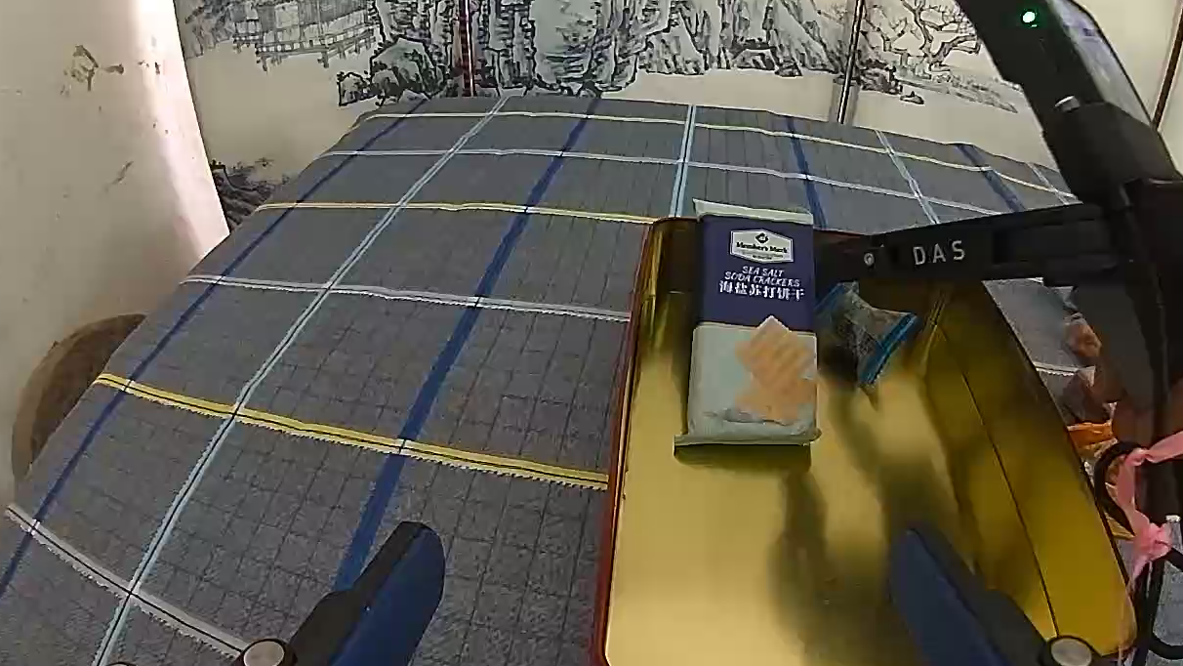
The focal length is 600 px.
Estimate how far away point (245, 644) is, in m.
0.164
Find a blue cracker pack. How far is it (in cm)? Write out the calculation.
Pixel: (756, 350)
Opposite edges: (697, 324), (814, 334)
Size in pixels = √((814 − 697)² + (334 − 324)²) = 117 px
Real size ≈ 5.3 cm
Distance from the camera = focal length × real size / size in pixels = 600 × 5.3 / 117 = 27.2 cm
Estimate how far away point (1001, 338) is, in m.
0.259
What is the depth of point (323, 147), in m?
0.746
